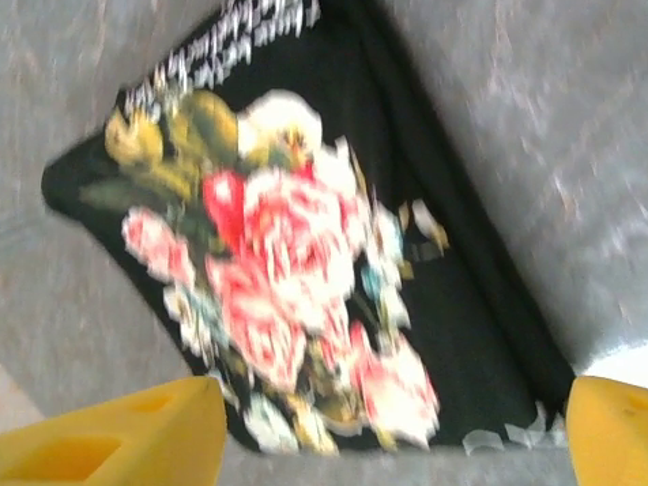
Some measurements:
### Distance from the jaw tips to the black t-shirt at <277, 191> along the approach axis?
15.0cm ahead.

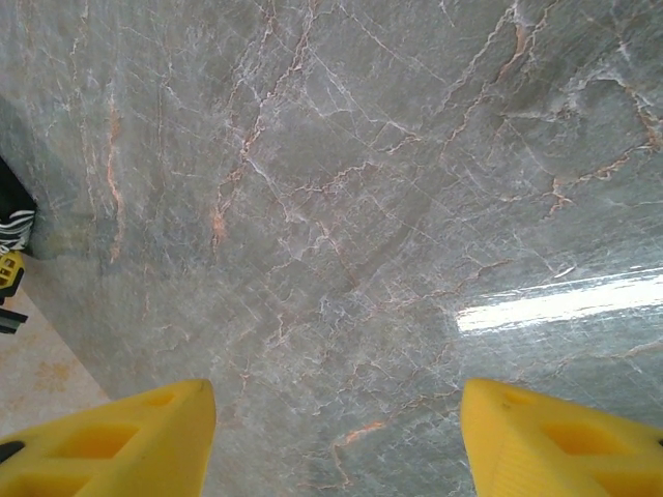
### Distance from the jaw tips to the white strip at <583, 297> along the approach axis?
6.0cm ahead.

